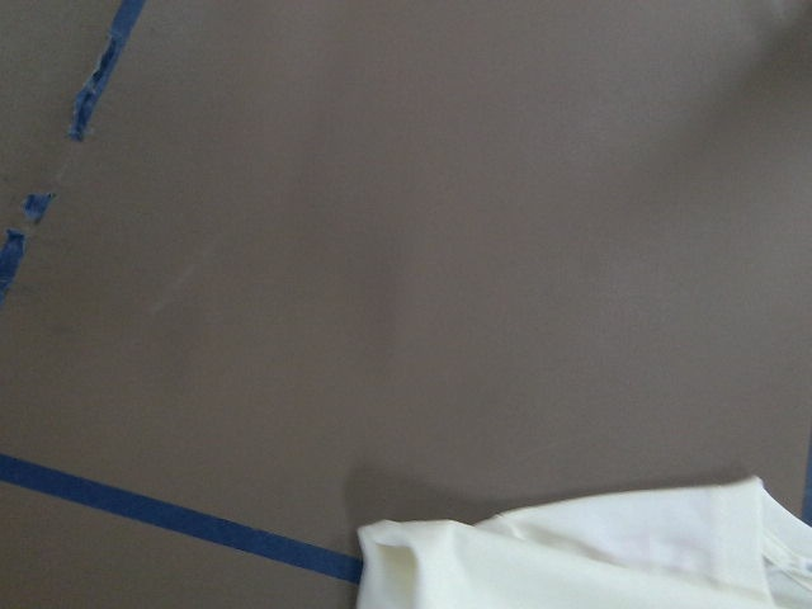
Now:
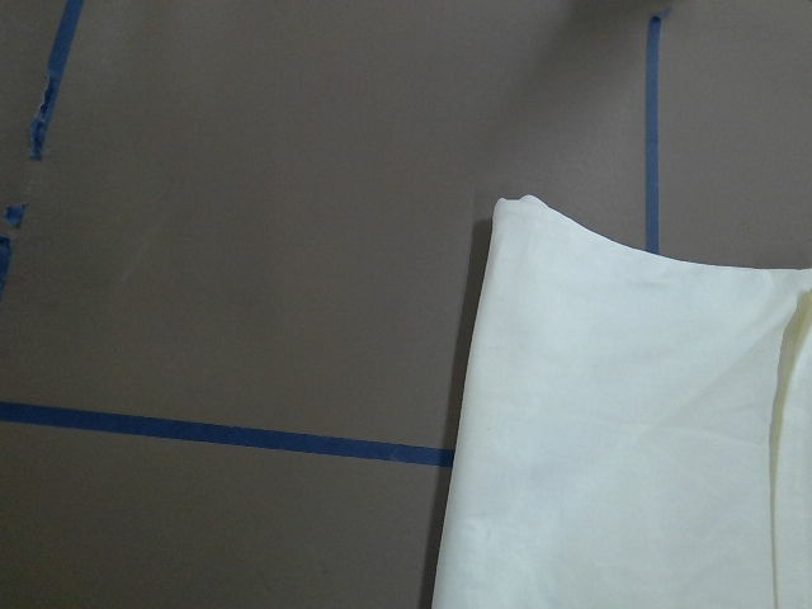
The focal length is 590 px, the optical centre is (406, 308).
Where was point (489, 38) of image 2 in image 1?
[660, 71]
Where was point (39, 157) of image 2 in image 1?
[80, 137]
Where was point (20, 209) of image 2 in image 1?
[45, 200]
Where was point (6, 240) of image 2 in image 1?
[20, 236]
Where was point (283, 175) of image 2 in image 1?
[377, 207]
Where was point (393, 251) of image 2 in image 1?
[500, 328]
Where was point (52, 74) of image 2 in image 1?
[116, 34]
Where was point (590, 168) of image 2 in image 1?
[765, 257]
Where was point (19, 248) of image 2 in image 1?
[34, 249]
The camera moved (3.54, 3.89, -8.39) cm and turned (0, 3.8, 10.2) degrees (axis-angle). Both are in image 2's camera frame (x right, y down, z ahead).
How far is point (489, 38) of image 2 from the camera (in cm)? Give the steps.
Same point in image 1: (660, 71)
Lens distortion: small
Corrected for the turn = (660, 71) rotated by (0, -3.8, -10.2) degrees = (571, 40)
Disparity in x = 571 − 489 = 82 px
Pixels from centre = 571 − 406 = 165 px
Depth = (focal length × move right − pixels from centre × move ahead) / disparity = (590 × 3.54 − 165 × (-8.39)) / 82 = (2088.6 − (-1384.35)) / 82 = 3472.95 / 82 = 42.4 cm
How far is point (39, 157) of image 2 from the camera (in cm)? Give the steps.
Same point in image 1: (80, 137)
Lens distortion: small
Corrected for the turn = (80, 137) rotated by (0, -3.8, -10.2) degrees = (0, 196)
Disparity in x = 0 − 39 = -39 px
Pixels from centre = 0 − 406 = -406 px
Depth = (focal length × move right − pixels from centre × move ahead) / disparity = (590 × 3.54 − (-406) × (-8.39)) / (-39) = (2088.6 − 3406.34) / (-39) = -1317.74 / (-39) = 33.8 cm
